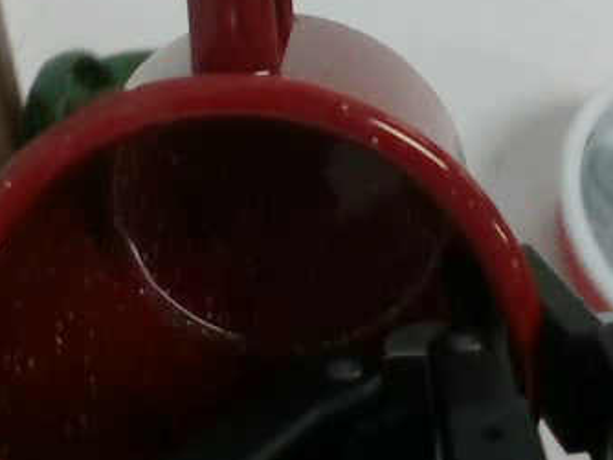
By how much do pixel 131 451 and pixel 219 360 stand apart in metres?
0.034

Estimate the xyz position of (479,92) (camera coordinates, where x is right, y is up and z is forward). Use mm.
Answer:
(85, 68, 541)

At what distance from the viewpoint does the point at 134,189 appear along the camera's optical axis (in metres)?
0.227

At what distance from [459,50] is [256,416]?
0.435 metres

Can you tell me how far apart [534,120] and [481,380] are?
418 mm

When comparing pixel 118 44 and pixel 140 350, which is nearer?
pixel 140 350

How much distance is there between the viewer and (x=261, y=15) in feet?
0.531

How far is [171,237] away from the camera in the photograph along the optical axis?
0.767ft

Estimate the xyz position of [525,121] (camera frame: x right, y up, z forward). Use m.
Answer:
(0.107, 0.053, 0.538)

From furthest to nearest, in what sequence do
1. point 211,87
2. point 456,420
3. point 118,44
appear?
point 118,44 > point 211,87 > point 456,420

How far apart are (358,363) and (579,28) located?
45.4 cm

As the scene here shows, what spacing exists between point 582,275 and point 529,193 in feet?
0.204

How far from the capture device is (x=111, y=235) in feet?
0.744

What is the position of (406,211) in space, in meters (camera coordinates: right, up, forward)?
(0.021, 0.004, 0.230)

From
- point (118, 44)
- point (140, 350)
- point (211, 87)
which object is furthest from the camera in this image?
point (118, 44)

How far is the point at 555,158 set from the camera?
532 millimetres

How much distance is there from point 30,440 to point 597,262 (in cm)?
28.8

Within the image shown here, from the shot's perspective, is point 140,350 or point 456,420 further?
point 140,350

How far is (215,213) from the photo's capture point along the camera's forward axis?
0.764ft

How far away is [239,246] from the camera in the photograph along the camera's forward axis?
23.6 centimetres

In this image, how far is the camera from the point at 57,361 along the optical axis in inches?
8.07

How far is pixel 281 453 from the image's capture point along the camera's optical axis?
132 mm
